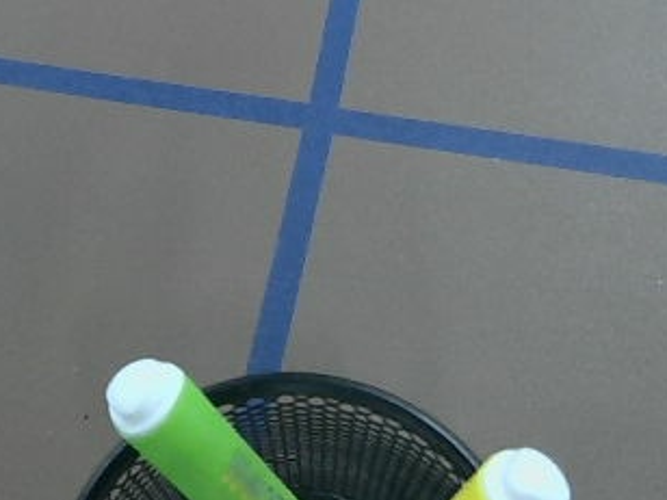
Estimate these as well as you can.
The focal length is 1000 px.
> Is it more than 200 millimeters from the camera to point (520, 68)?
yes
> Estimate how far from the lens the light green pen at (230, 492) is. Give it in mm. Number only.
166
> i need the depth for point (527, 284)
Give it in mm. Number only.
312
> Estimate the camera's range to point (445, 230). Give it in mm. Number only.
319
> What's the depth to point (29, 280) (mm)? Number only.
311
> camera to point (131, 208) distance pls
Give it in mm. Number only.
321
